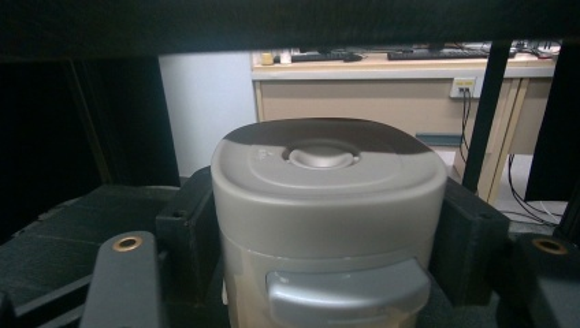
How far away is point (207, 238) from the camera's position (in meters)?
0.075

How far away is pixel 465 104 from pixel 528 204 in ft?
1.976

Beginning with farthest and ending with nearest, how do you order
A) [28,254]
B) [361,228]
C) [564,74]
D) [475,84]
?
[475,84], [564,74], [28,254], [361,228]

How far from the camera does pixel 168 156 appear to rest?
5.215 feet

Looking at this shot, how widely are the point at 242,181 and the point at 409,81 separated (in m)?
1.443

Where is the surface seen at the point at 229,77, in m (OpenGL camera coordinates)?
(-0.311, 0.447, -1.533)

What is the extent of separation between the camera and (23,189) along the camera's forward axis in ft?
4.617

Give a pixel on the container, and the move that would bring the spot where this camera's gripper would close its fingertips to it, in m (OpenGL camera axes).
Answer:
(328, 226), offset (-0.001, -0.005, 0.057)

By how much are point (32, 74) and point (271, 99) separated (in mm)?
1106

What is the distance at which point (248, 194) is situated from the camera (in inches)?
2.28

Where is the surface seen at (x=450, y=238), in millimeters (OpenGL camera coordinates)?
(41, -19, -76)

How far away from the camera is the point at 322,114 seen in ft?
4.940

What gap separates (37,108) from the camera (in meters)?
1.398

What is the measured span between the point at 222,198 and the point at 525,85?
5.230 feet

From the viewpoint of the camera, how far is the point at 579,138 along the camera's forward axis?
108.5 cm

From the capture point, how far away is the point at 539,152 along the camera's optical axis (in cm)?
114.4

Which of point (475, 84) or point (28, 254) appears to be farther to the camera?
point (475, 84)

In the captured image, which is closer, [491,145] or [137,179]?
[491,145]
